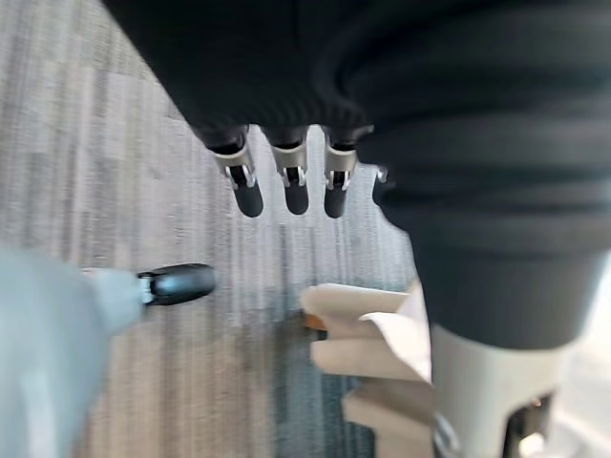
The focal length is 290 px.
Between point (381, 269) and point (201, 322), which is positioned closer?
point (201, 322)

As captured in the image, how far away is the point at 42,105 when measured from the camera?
0.495 meters

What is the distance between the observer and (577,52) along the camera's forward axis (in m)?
0.041

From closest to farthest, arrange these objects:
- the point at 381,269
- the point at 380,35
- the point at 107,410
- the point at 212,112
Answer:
the point at 380,35 < the point at 212,112 < the point at 107,410 < the point at 381,269

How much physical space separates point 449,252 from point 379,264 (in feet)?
2.343

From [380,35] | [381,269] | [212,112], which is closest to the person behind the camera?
[380,35]

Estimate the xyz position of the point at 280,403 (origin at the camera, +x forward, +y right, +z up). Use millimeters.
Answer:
(589, -68, -337)

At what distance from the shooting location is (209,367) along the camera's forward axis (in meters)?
0.537

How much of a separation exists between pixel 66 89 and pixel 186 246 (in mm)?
349

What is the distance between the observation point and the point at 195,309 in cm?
54.4

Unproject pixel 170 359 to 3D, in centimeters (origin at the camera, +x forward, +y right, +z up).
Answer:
(51.3, -25.4, -21.5)

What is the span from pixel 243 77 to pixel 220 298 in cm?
54.5

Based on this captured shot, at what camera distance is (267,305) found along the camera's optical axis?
604 millimetres

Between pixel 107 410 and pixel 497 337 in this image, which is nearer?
pixel 497 337

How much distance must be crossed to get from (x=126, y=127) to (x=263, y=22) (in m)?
0.617

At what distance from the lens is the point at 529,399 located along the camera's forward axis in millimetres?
66

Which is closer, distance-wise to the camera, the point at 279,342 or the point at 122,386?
the point at 122,386

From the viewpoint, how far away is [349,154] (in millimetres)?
142

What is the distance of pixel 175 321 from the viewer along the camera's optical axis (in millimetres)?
526

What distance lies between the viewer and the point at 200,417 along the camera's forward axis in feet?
1.723

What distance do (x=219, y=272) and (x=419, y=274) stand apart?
54.6cm

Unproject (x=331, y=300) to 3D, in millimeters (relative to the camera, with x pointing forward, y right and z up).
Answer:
(538, 34, -116)

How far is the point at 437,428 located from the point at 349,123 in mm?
90
